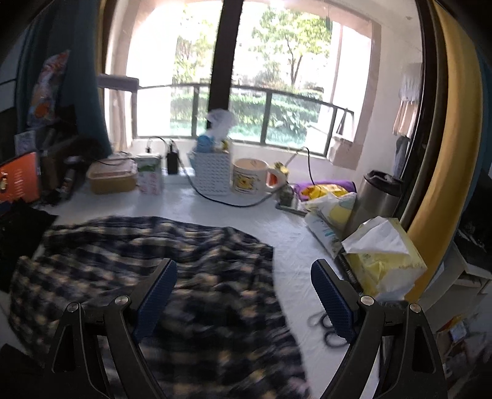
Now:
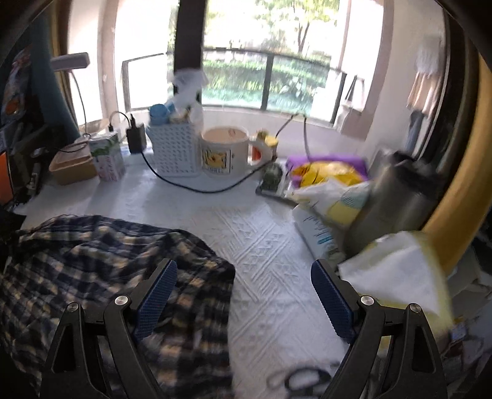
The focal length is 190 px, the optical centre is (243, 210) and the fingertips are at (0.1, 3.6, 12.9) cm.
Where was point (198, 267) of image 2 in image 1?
[251, 248]
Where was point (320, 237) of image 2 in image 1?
[326, 232]
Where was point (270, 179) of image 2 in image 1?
[287, 196]
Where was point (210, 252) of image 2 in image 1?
[256, 240]
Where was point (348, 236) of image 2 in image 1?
[345, 232]
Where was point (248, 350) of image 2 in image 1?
[291, 301]
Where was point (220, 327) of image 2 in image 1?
[270, 288]
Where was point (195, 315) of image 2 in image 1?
[254, 277]
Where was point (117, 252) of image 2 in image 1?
[185, 240]
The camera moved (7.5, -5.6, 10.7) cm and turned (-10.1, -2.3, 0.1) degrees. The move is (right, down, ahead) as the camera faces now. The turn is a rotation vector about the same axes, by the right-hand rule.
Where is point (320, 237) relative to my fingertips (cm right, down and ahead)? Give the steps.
Match in image 1: (326, 232)
Lens distortion: small
With the camera's turn undone = (326, 232) rotated by (10.1, 2.3, -0.1) degrees = (335, 198)
Parallax in y = 198 - 237 = -39 px
Pixels from centre = 198 - 210 = -12 px
Depth = (focal length * move down - pixels from centre * move ahead) / parallax = (190 * (-5.6) - (-12) * 10.7) / (-39) = (-1064 - (-128.4)) / (-39) = -935.6 / (-39) = 24.0 cm
Right of the camera ~ 10.2 cm
Down from the camera ~ 3.7 cm
From the fingertips = (right, down, depth) - fingertips = (10.2, 3.7, 24.0) - (0.1, 3.6, 12.9) = (10.1, 0.1, 11.1) cm
Between the fingers? no
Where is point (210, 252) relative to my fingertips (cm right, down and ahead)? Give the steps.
Match in image 1: (256, 240)
Lens distortion: small
With the camera's turn undone = (256, 240) rotated by (10.1, 2.3, -0.1) degrees = (264, 206)
Parallax in x = 264 - 210 = 54 px
Pixels from centre = 264 - 243 = 21 px
Depth = (focal length * move right - pixels from centre * move ahead) / parallax = (190 * 7.5 - 21 * 10.7) / 54 = (1425 - 224.7) / 54 = 1200.3 / 54 = 22.2 cm
Right of the camera ~ -4.0 cm
Down from the camera ~ 5.1 cm
From the fingertips = (right, down, depth) - fingertips = (-4.0, 5.1, 22.2) - (0.1, 3.6, 12.9) = (-4.1, 1.5, 9.3) cm
Between the fingers? no
